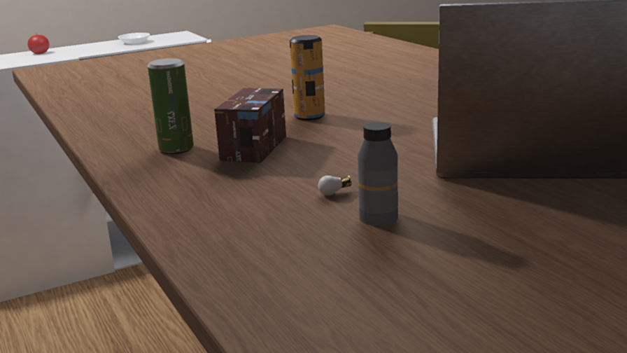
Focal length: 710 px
Give an estimate of the distance between point (450, 139) and the bulb @ (333, 184).
Answer:
0.158 meters.
The can @ (307, 77) or the bottle @ (378, 176): which one is nearer the camera?
Answer:
The bottle.
Quick sanity check: the bulb @ (333, 184) more than 2 meters out from the camera?
Answer:
No.
How far off is point (324, 75) from whoever took this picture?
Answer:
1.473 meters.
In this picture, how far from the camera is point (616, 110)?
Answer:
0.841 meters.
